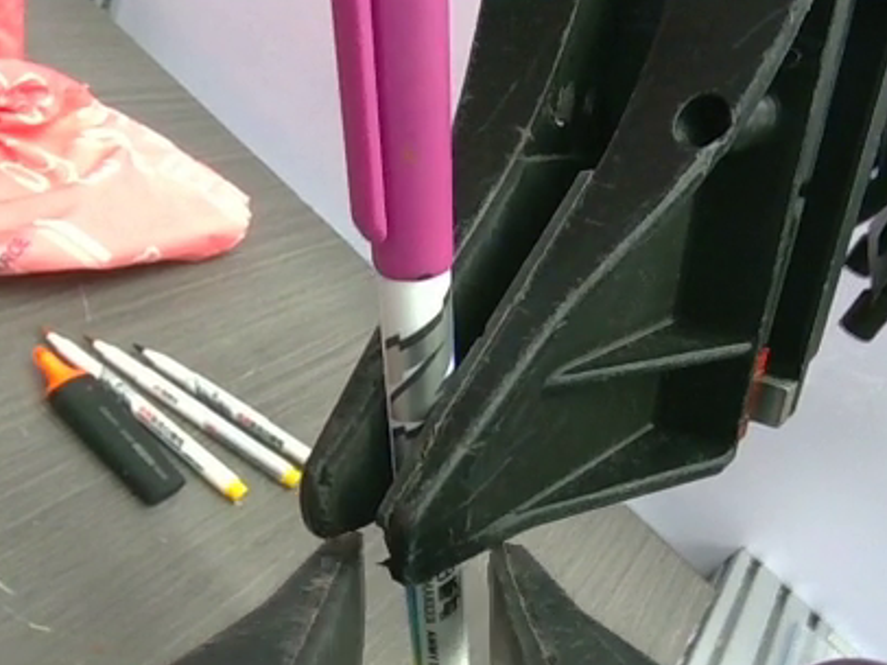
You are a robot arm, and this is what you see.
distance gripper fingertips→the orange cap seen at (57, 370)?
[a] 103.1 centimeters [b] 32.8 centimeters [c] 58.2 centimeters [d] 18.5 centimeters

b

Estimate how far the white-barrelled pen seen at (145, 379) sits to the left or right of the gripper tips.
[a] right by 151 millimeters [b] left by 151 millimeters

b

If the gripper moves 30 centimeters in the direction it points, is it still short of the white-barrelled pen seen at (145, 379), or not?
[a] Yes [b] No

b

